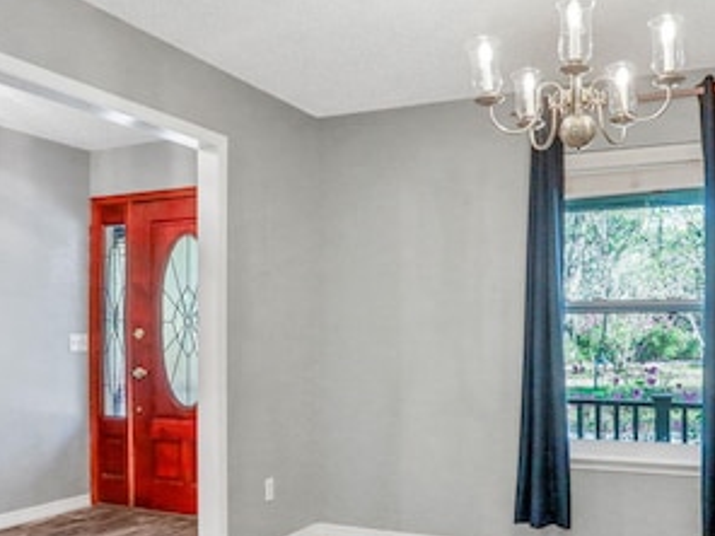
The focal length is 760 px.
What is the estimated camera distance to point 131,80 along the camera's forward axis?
3.49 metres

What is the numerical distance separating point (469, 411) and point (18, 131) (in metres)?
3.56

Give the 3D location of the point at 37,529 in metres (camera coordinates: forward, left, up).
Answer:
(4.91, 2.08, -1.72)

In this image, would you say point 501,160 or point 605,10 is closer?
point 605,10

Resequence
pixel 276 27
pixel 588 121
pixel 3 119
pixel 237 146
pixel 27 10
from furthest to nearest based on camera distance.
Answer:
pixel 3 119 > pixel 237 146 > pixel 276 27 > pixel 27 10 > pixel 588 121

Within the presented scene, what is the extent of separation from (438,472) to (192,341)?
2.00m

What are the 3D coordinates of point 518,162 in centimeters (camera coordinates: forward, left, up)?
(437, -91, 58)

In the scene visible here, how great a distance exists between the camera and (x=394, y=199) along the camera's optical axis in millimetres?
4722

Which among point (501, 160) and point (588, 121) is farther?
point (501, 160)

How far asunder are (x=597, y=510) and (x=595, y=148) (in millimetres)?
1966

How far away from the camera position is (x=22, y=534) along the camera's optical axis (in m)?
4.78

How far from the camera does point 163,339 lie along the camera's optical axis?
18.0 ft

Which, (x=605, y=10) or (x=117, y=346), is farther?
(x=117, y=346)

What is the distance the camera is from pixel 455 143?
4.57 metres

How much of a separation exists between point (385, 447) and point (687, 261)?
203 centimetres

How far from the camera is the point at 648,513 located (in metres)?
3.90

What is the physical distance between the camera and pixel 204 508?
391 centimetres

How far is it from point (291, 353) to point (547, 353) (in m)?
1.51

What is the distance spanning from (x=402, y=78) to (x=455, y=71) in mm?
297

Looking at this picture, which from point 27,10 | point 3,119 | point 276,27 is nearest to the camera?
point 27,10

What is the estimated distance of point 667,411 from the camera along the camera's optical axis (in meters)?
4.09

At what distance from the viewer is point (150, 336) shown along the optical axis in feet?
18.1

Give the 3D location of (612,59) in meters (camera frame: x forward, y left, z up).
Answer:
(3.93, -1.29, 1.04)
